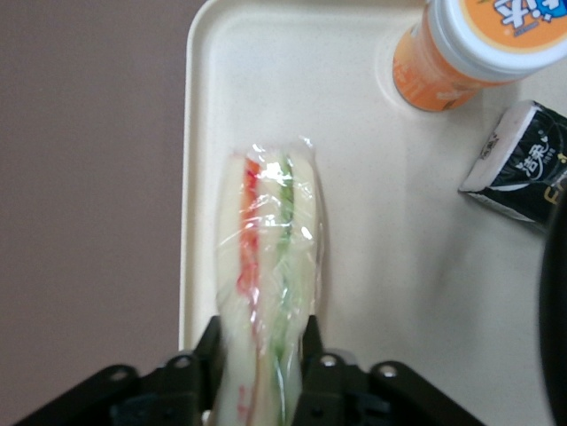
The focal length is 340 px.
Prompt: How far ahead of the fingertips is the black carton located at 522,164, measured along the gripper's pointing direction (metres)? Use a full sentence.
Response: Measured along the approach axis, the fingertips are short of the black carton located at 522,164 by 0.023 metres.

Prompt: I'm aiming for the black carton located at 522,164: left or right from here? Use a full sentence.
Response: With the gripper as reference, the black carton located at 522,164 sits to the right.

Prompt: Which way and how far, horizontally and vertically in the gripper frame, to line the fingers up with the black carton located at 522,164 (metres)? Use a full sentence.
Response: The alignment correction needed for the black carton located at 522,164 in the end effector's frame is 0.126 metres right and 0.075 metres up.

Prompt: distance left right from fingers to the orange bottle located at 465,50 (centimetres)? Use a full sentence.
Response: The lateral shift required before the jaws line up with the orange bottle located at 465,50 is 7.2 centimetres right.

